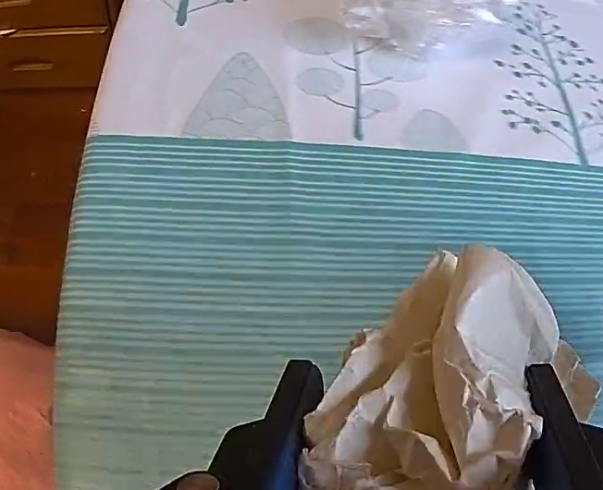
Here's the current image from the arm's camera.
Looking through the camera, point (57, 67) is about 35.9in away.
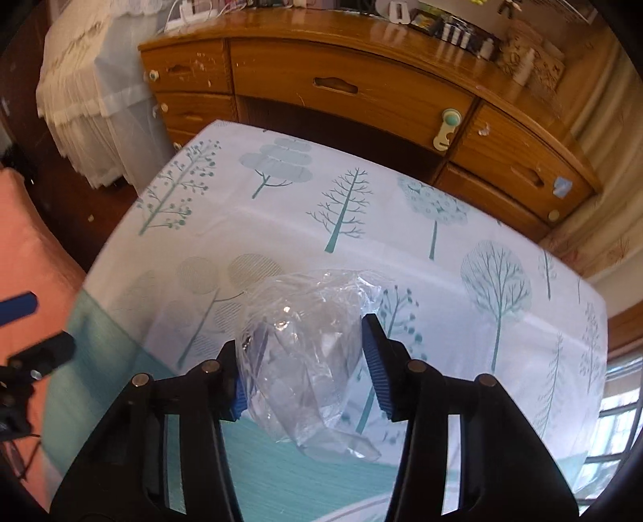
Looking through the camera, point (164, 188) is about 7.9in away.
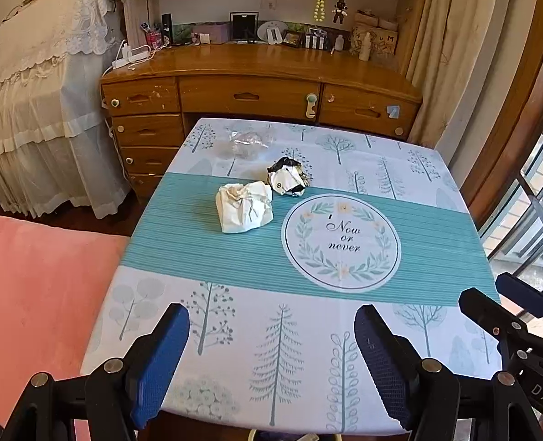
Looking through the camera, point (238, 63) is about 35.0in away.
